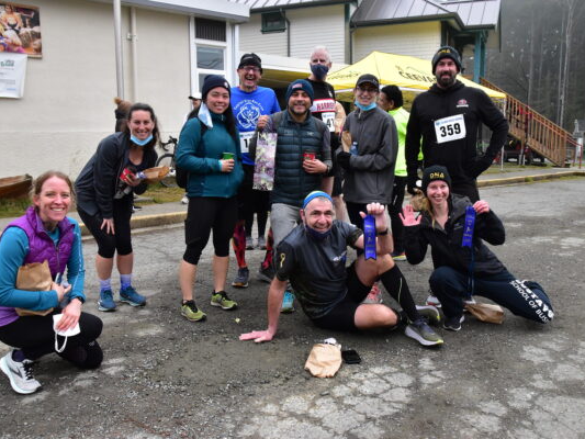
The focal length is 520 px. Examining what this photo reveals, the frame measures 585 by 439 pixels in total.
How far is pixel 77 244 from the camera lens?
10.8ft

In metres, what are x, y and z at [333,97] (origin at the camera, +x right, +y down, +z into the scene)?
(0.41, -1.23, 5.20)

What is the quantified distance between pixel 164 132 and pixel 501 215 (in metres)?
7.78

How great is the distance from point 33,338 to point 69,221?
0.73 m

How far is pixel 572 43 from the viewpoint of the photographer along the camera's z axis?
6235 cm

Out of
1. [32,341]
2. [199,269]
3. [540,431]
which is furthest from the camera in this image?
[199,269]

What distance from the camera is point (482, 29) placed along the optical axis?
75.3 feet

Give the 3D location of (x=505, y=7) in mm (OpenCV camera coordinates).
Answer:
(29260, -29188, 71219)

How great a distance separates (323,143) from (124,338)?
2226mm

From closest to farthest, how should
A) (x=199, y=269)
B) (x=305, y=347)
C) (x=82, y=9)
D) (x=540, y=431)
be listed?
1. (x=540, y=431)
2. (x=305, y=347)
3. (x=199, y=269)
4. (x=82, y=9)

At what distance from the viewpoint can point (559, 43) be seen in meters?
63.6

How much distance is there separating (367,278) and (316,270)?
0.37 meters

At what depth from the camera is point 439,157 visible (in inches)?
175

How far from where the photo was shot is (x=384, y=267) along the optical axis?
3.66 meters

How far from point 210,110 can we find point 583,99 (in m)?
69.6

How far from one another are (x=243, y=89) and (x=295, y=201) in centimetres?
120

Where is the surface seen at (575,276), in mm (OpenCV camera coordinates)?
(2930, 585, 5363)

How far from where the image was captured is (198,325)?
13.3 feet

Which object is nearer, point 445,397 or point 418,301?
point 445,397

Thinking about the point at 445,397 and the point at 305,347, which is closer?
the point at 445,397

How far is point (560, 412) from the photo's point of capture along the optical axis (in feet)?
8.95

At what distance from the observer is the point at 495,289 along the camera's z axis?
394 centimetres

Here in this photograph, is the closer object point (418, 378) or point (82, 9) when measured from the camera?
point (418, 378)
